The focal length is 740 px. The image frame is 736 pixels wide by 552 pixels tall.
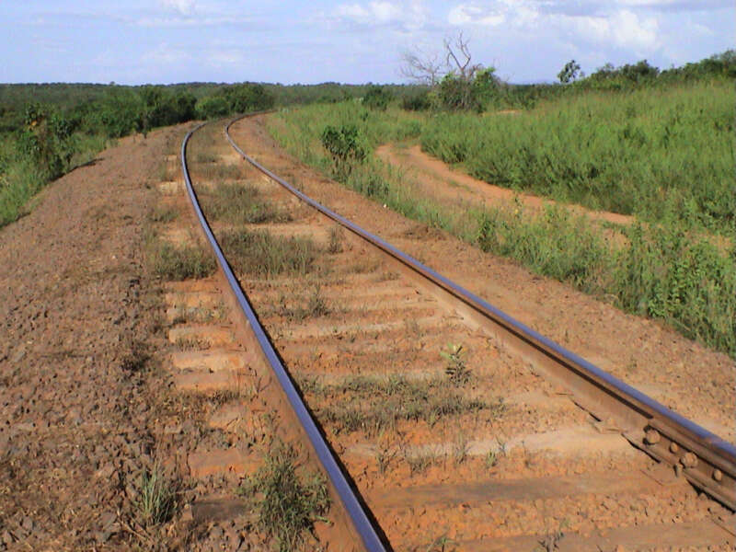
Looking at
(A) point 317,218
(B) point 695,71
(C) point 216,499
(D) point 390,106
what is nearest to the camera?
(C) point 216,499

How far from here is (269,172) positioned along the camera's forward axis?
1459cm

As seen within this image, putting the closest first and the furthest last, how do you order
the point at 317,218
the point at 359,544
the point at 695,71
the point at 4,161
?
the point at 359,544 < the point at 317,218 < the point at 4,161 < the point at 695,71

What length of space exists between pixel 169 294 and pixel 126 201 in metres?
6.05

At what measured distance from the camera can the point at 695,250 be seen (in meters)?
7.27

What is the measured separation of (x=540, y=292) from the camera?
7121mm

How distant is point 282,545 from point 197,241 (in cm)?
610

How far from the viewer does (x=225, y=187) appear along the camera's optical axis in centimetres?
1265

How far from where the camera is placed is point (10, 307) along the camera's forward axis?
262 inches

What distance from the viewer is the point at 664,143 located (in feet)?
47.4

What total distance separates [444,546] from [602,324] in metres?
3.48

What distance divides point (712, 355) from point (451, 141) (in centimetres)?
1493

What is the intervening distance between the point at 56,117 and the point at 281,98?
6022 centimetres

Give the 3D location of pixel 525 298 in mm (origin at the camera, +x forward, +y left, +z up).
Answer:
(6871, -1465, -209)

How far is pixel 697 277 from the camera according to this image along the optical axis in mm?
6785

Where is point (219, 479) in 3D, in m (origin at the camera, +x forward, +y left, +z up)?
(3.74, 0.75, -1.03)

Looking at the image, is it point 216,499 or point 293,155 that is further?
point 293,155

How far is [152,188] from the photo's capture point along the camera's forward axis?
13742 mm

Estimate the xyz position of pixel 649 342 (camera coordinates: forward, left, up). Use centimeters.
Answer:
(575, -219, -52)

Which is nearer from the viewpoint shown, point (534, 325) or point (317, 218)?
point (534, 325)

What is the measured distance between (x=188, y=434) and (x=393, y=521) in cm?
141

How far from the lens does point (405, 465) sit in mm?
3855

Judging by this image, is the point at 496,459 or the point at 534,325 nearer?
the point at 496,459
